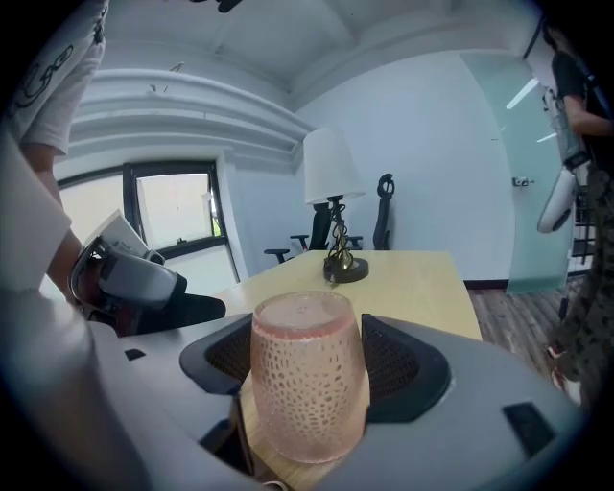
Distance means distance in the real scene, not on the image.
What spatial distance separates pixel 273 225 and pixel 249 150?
94.4 centimetres

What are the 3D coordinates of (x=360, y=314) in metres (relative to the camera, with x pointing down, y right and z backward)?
(0.120, 0.089, -0.227)

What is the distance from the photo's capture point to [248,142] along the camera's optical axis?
1.405 metres

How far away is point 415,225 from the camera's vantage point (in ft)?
3.871

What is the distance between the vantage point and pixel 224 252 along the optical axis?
1515mm

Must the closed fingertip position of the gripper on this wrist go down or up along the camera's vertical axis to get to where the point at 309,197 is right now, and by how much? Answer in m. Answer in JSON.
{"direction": "up", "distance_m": 0.167}

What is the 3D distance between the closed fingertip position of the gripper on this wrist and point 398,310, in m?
0.199

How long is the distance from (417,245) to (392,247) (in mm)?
251

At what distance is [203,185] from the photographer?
4.589 feet

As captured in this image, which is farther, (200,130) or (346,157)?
(200,130)

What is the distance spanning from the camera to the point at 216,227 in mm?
1583

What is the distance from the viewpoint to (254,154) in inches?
58.46

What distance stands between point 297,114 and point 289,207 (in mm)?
1397

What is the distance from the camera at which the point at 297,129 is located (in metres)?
1.525

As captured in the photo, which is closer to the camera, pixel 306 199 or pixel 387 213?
pixel 306 199

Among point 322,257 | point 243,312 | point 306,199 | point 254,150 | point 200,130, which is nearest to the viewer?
point 243,312

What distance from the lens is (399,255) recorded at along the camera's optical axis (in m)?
0.441

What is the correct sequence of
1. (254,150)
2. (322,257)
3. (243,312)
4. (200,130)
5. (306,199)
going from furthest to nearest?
(254,150) → (200,130) → (322,257) → (306,199) → (243,312)

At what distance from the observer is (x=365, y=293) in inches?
11.11

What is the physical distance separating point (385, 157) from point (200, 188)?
201.0cm

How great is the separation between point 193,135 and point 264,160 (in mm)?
838

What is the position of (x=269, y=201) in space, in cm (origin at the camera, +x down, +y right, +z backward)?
(-50.2, -46.1, -163.5)

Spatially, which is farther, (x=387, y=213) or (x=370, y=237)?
(x=370, y=237)

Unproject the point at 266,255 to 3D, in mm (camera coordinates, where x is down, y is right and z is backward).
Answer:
(125, -471, -1584)

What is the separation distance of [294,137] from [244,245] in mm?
1517

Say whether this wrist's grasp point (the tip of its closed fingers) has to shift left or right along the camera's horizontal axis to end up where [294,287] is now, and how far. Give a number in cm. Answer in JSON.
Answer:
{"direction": "left", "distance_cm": 3.1}

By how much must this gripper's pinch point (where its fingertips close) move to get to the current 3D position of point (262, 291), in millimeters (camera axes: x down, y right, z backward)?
(78, -122, -280)
